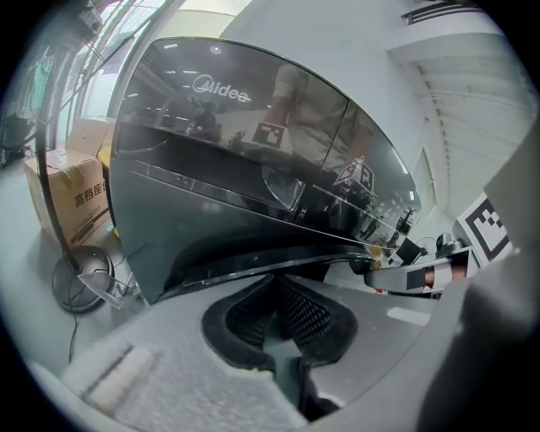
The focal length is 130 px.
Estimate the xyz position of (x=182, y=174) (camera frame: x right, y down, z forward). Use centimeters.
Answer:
(-7.2, -3.2, 8.9)

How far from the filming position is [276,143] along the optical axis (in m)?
0.09

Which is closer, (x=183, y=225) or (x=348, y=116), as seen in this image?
(x=348, y=116)

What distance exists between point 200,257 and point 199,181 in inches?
3.53

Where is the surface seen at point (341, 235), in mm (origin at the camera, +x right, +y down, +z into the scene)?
(88, 28, 147)

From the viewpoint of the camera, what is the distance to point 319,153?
97 mm

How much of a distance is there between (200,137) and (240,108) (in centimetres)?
3.6

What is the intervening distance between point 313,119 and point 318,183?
0.179ft

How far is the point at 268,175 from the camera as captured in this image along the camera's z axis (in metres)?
0.10

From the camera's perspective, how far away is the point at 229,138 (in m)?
0.08

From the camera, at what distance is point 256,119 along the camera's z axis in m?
0.08

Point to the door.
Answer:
(253, 257)

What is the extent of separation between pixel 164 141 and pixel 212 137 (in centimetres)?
4.1

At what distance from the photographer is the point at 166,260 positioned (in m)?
0.13

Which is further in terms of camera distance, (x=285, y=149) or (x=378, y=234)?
(x=378, y=234)

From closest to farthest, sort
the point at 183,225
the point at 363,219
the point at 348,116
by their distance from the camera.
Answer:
the point at 348,116 < the point at 183,225 < the point at 363,219

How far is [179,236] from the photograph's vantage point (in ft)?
0.37

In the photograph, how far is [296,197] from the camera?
11.3cm
